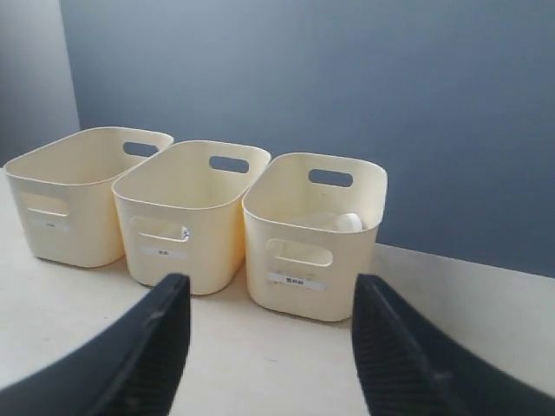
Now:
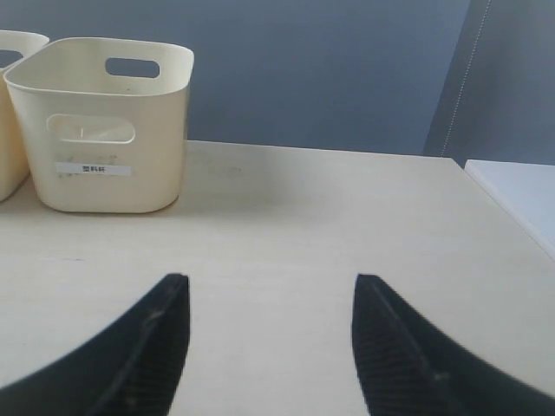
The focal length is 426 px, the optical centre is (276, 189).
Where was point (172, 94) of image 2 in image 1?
[367, 231]
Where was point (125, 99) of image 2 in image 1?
[329, 234]
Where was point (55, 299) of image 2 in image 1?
[257, 397]
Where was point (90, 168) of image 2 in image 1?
[292, 280]
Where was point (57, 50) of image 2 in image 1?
[277, 168]
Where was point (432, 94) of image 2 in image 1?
out of view
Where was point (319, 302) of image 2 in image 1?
out of view
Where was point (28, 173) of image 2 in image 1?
[241, 264]
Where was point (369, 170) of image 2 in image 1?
out of view
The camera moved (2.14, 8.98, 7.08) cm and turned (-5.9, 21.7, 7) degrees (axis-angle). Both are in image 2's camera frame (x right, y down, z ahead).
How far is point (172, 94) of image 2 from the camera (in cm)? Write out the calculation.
Match in image 1: (367, 231)
Lens distortion: small
With the camera's turn undone = (367, 231) rotated by (5.9, -21.7, -7) degrees = (206, 185)
Parallax in y = 185 - 94 = 91 px
Pixels from centre = 185 - 189 = -4 px
Depth = (focal length * move down - pixels from centre * move ahead) / parallax = (426 * 8.98 - (-4) * 7.08) / 91 = (3825.48 - (-28.32)) / 91 = 3853.8 / 91 = 42.3 cm
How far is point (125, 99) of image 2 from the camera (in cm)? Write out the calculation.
Match in image 1: (329, 234)
Lens distortion: small
With the camera's turn undone = (329, 234) rotated by (5.9, -21.7, -7) degrees = (168, 193)
Parallax in y = 193 - 99 = 94 px
Pixels from centre = 193 - 189 = 4 px
Depth = (focal length * move down - pixels from centre * move ahead) / parallax = (426 * 8.98 - 4 * 7.08) / 94 = (3825.48 - 28.32) / 94 = 3797.16 / 94 = 40.4 cm
